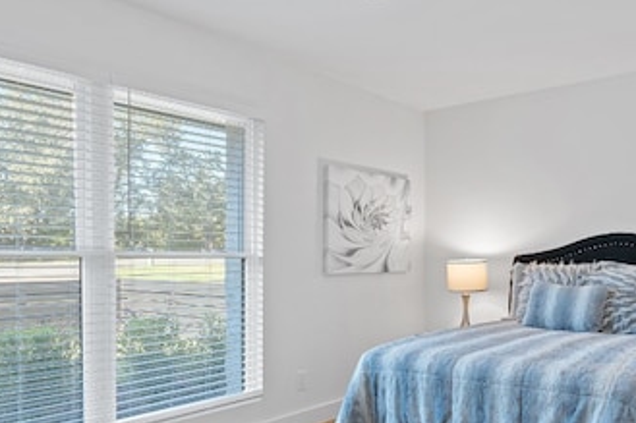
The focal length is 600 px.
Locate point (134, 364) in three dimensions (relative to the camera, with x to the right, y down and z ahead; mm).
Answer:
(-971, 830, 3300)

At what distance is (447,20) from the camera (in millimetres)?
3344

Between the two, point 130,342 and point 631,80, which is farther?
point 631,80

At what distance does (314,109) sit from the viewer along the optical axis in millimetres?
4349

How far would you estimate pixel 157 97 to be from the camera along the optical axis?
136 inches

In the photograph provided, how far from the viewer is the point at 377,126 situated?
4886 millimetres

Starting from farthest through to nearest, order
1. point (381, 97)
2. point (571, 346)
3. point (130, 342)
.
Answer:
1. point (381, 97)
2. point (130, 342)
3. point (571, 346)

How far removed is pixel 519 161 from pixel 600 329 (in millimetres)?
1764

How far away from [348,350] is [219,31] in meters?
2.40

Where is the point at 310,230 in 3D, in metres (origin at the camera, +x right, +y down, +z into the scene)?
(-0.04, 0.14, 4.24)

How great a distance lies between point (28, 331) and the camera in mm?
2950

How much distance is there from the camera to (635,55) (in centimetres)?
375

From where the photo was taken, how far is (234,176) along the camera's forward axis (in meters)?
3.85

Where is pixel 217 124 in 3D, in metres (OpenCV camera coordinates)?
(-0.59, -0.52, 3.78)

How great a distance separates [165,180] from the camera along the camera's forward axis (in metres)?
3.48

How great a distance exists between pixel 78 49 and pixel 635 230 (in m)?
3.65

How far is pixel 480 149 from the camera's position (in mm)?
4953

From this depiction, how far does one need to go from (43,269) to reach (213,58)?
1543mm

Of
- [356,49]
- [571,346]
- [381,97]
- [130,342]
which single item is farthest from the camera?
[381,97]

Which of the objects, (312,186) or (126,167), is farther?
(312,186)

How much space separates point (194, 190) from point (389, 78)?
174cm

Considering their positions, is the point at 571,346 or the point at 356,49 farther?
the point at 356,49

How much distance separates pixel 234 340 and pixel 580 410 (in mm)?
2244
